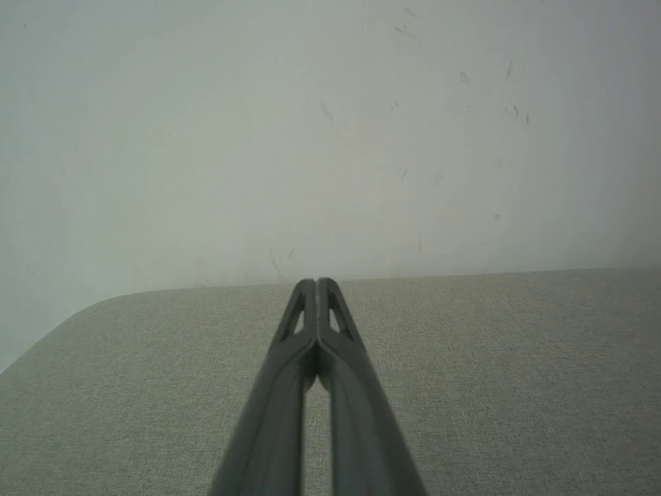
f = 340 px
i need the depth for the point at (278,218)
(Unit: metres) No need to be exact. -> 0.57 m
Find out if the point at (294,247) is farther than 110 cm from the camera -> no
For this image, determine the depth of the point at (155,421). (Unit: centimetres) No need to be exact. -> 29 cm
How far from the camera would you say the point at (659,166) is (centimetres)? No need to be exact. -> 51 cm
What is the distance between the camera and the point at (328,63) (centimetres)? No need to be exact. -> 47 cm
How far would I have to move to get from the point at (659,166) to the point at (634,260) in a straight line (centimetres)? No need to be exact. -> 17 cm
